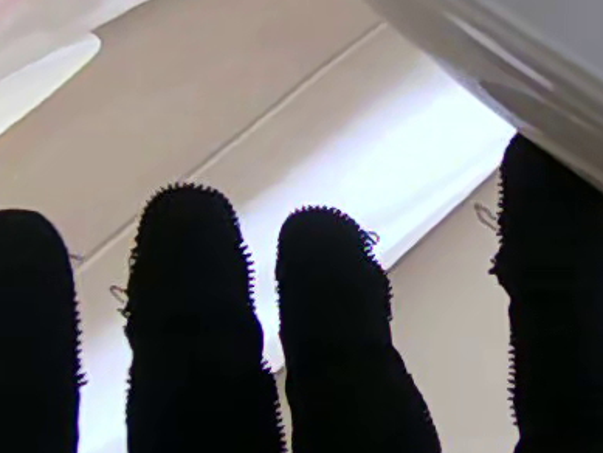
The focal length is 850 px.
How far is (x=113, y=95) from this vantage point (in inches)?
14.17

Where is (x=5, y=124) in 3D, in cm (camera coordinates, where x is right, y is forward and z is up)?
(-11.7, 35.2, 4.1)

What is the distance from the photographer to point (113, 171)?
34.6 centimetres

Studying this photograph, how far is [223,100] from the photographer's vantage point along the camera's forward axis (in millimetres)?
361

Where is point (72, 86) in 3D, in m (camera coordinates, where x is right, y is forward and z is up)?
(-0.094, 0.362, 0.059)

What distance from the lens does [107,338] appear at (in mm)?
319

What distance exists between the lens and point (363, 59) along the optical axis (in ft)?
1.22

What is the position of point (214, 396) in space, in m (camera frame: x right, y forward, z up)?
(-0.010, 0.103, -0.020)

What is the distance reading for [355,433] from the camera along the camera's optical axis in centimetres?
10.3

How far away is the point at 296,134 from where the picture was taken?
1.182ft

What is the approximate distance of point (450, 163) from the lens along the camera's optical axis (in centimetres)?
36.8

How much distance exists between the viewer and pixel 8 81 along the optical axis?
1.160 feet
